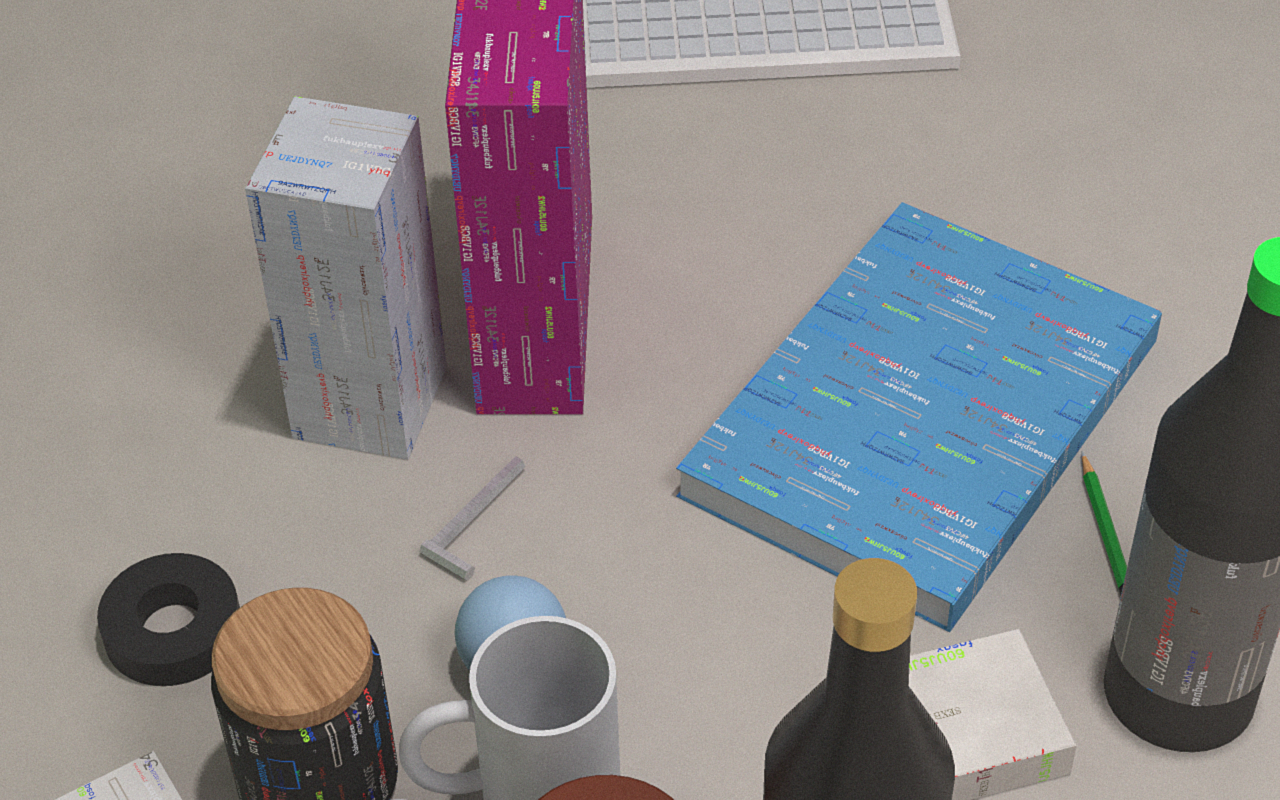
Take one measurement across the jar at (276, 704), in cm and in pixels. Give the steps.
True size ≈ 7.7 cm
Edges: (217, 714), (384, 686)
Apparent size = √((384 − 217)² + (714 − 686)²) = 169 px
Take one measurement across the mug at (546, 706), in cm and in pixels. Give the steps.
True size ≈ 9.1 cm
Edges: (420, 712), (616, 704)
Apparent size = √((616 − 420)² + (712 − 704)²) = 196 px
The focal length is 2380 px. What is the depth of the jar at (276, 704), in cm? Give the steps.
Depth = focal length × true size / apparent size = 2380 × 7.7 / 169 = 108.4 cm
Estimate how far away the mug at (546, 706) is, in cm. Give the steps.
Depth = focal length × true size / apparent size = 2380 × 9.1 / 196 = 110.5 cm
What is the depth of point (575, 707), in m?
1.16
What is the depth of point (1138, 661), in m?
1.14
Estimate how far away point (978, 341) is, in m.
1.33
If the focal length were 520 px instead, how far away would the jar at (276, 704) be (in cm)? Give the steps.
Depth = focal length × true size / apparent size = 520 × 7.7 / 169 = 23.7 cm
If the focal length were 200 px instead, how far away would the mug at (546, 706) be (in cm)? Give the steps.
Depth = focal length × true size / apparent size = 200 × 9.1 / 196 = 9.3 cm
